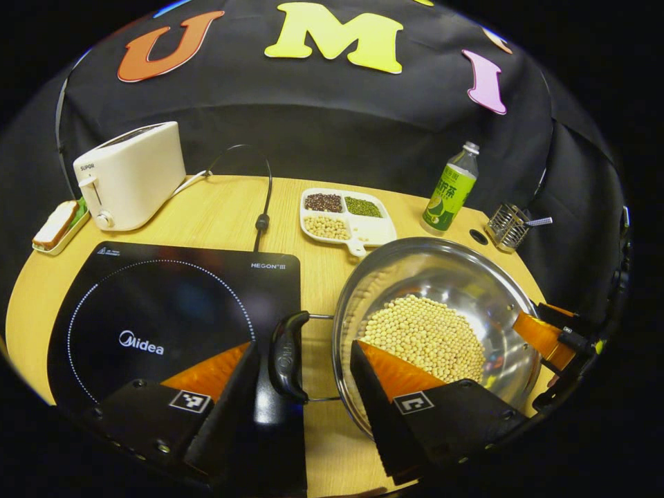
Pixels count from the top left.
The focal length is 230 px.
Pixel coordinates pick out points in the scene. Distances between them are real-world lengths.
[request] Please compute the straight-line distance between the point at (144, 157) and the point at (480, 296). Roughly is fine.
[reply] 0.52 m
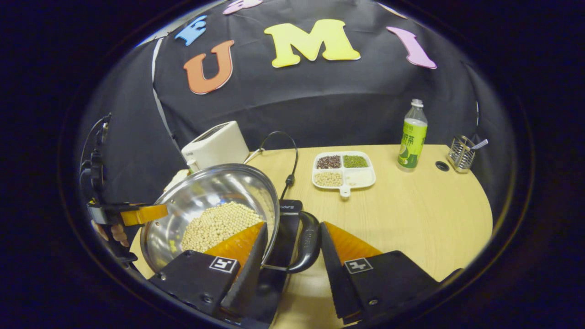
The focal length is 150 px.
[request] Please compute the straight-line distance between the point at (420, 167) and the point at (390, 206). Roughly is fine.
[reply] 0.21 m
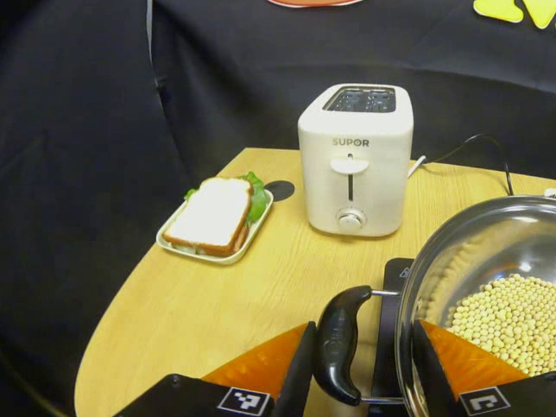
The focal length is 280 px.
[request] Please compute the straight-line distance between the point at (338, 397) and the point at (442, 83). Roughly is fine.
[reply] 0.56 m
